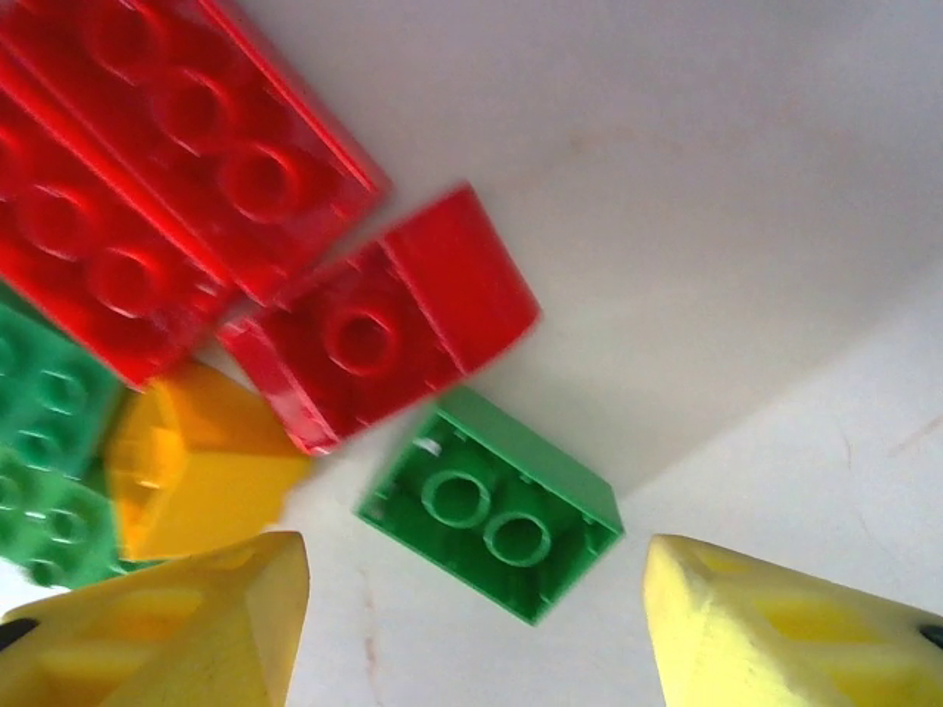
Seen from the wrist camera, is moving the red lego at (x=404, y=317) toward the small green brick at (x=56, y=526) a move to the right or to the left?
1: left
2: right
1
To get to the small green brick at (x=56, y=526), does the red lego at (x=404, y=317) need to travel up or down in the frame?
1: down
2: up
1
